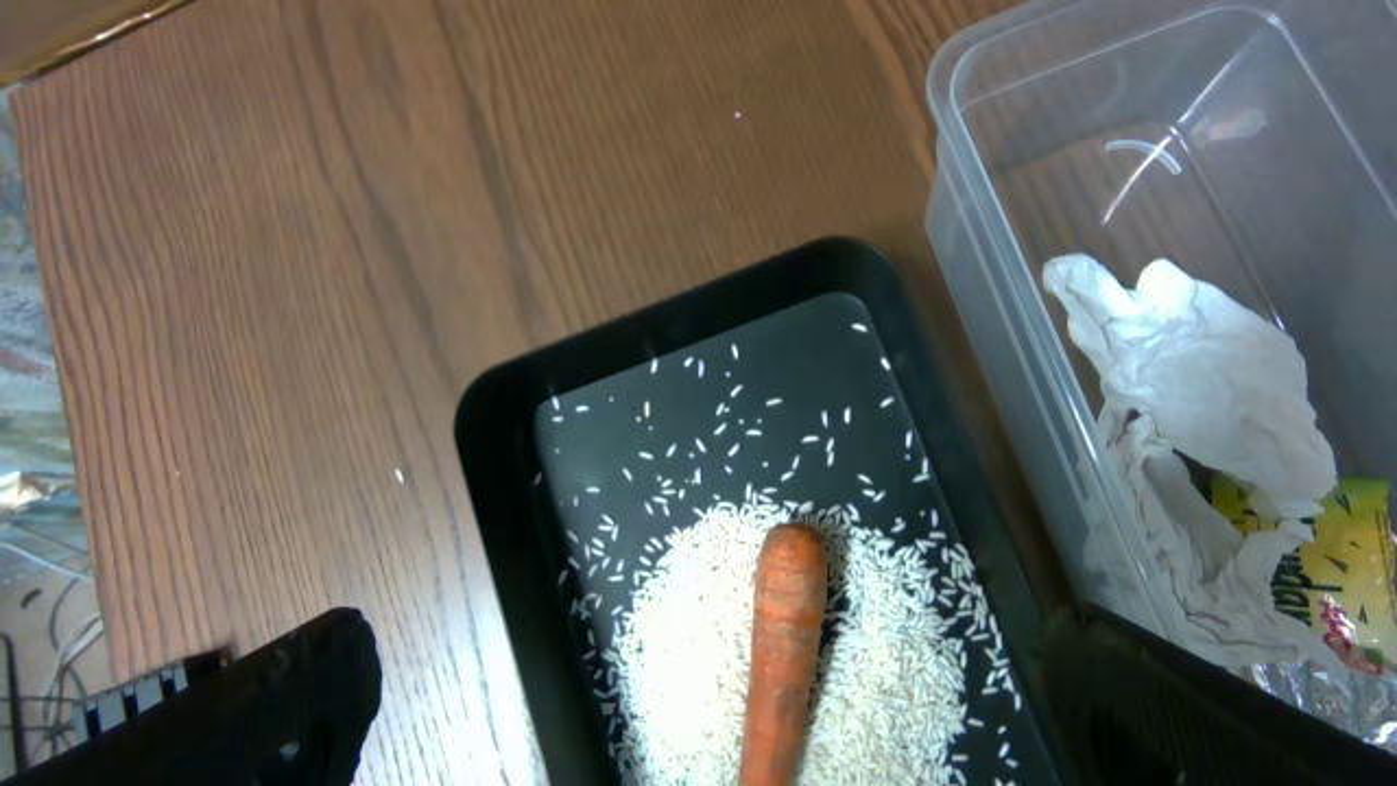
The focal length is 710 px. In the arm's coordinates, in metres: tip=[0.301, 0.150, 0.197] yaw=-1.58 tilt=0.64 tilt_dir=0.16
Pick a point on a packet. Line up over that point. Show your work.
Packet: pixel (1336, 573)
Spot straight below the gripper: (760, 562)
Offset right in the picture ~ 0.208 m
Offset up in the picture ~ -0.003 m
Picture right, in the arm's axes = (cos(yaw), sin(yaw)) = (cos(-1.58), sin(-1.58)) = (-0.009, -1.000)
Picture up, in the arm's axes = (-sin(yaw), cos(yaw)) = (1.000, -0.009)
Move = offset right * picture right + offset up * picture up = 0.208 * (-0.009, -1.000) + (-0.003) * (1.000, -0.009) = (-0.005, -0.208) m
Goal = tip + move = (0.301, 0.150) + (-0.005, -0.208) = (0.296, -0.058) m
Distance to move = sqrt((-0.005)**2 + (-0.208)**2) = 0.208 m
Already lined up (within 0.02 m)? 0.208 >= 0.02, so no
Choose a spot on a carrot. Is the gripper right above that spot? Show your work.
Carrot: pixel (784, 623)
Spot straight below the gripper: (760, 562)
Offset right in the picture ~ 0.009 m
Offset up in the picture ~ -0.023 m
Picture right, in the arm's axes = (cos(yaw), sin(yaw)) = (cos(-1.58), sin(-1.58)) = (-0.009, -1.000)
Picture up, in the arm's axes = (-sin(yaw), cos(yaw)) = (1.000, -0.009)
Move = offset right * picture right + offset up * picture up = 0.009 * (-0.009, -1.000) + (-0.023) * (1.000, -0.009) = (-0.023, -0.009) m
Goal = tip + move = (0.301, 0.150) + (-0.023, -0.009) = (0.278, 0.141) m
Distance to move = sqrt((-0.023)**2 + (-0.009)**2) = 0.025 m
Lined up (within 0.02 m)? 0.025 >= 0.02, so no
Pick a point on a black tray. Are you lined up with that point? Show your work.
Black tray: pixel (492, 439)
Spot straight below the gripper: (760, 562)
Offset right in the picture ~ -0.114 m
Offset up in the picture ~ 0.049 m
Picture right, in the arm's axes = (cos(yaw), sin(yaw)) = (cos(-1.58), sin(-1.58)) = (-0.009, -1.000)
Picture up, in the arm's axes = (-sin(yaw), cos(yaw)) = (1.000, -0.009)
Move = offset right * picture right + offset up * picture up = -0.114 * (-0.009, -1.000) + 0.049 * (1.000, -0.009) = (0.050, 0.114) m
Goal = tip + move = (0.301, 0.150) + (0.050, 0.114) = (0.351, 0.264) m
Distance to move = sqrt(0.050**2 + 0.114**2) = 0.124 m
Lined up (within 0.02 m)? 0.124 >= 0.02, so no
